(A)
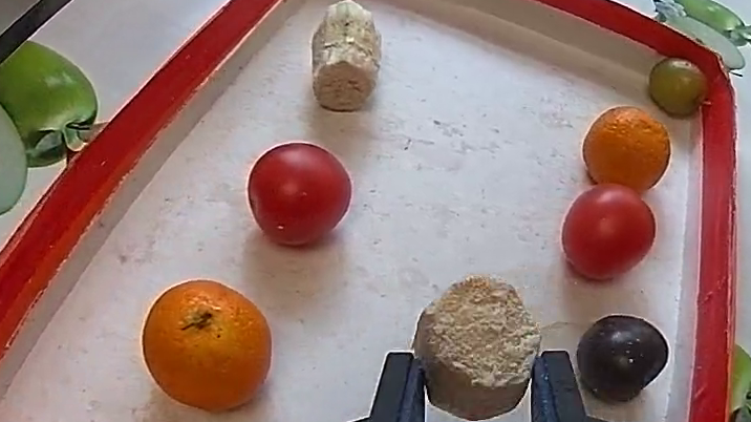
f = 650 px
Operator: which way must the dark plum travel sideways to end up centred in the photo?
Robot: left
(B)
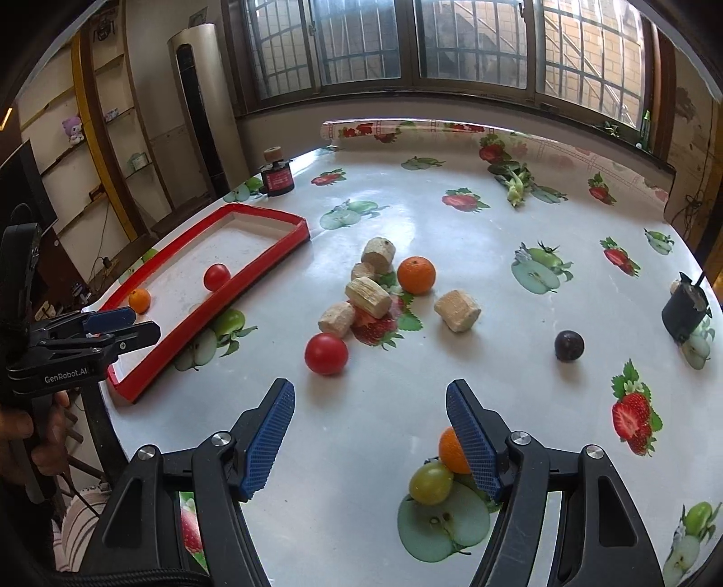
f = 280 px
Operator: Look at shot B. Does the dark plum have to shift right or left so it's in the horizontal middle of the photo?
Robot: left
